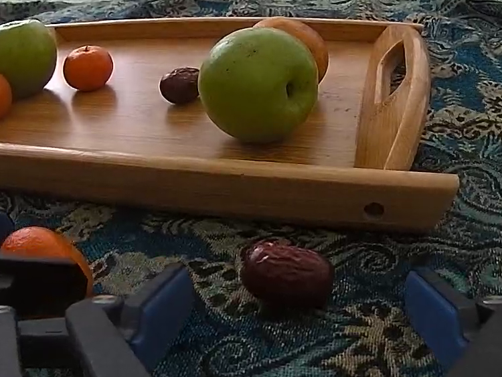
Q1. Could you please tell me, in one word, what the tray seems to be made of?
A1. Wood

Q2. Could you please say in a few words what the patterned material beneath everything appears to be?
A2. A patterned cloth

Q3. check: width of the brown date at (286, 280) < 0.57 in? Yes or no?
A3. no

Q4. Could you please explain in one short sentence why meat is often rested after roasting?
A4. Resting lets the juices settle back through the meat, so it stays moist when sliced.

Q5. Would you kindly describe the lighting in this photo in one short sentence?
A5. The scene is fairly dim, with soft light reflecting off the tray's surface.

